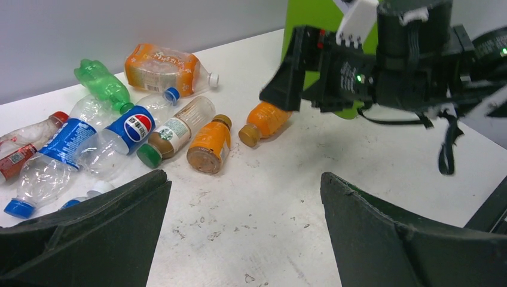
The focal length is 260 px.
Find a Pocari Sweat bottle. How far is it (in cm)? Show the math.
Pixel: (48, 170)
Edges: (19, 217), (95, 99)
Size in pixels = sqrt((95 - 19)^2 + (217 - 99)^2) = 140 px
Actual size: about 22.2 cm
Depth = focal length * actual size / size in pixels = 260 * 22.2 / 140 = 41.2 cm
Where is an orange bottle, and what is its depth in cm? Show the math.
Pixel: (268, 118)
Edges: (251, 111), (273, 133)
Size in pixels = sqrt((273 - 251)^2 + (133 - 111)^2) = 31 px
Actual size: about 6.2 cm
Depth = focal length * actual size / size in pixels = 260 * 6.2 / 31 = 52.0 cm
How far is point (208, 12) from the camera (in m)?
0.667
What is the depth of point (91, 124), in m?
0.457
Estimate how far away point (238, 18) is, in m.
0.733
